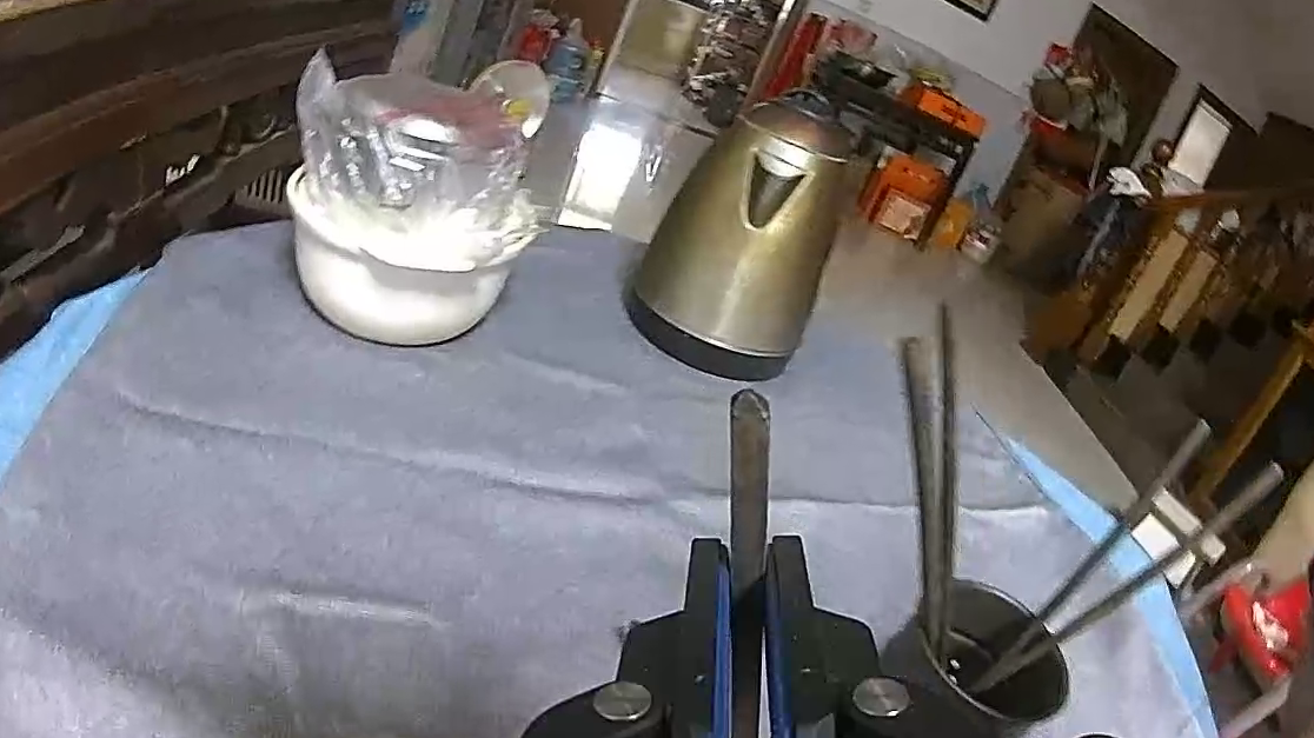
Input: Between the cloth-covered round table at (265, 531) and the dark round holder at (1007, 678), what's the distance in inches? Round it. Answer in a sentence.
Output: I get 14 inches.
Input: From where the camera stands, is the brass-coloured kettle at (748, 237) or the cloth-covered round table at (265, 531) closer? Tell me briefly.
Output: The cloth-covered round table.
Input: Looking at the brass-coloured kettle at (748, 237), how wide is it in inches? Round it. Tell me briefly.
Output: Looks like 5 inches.
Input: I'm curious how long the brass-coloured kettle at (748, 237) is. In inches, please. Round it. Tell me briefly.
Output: Around 10 inches long.
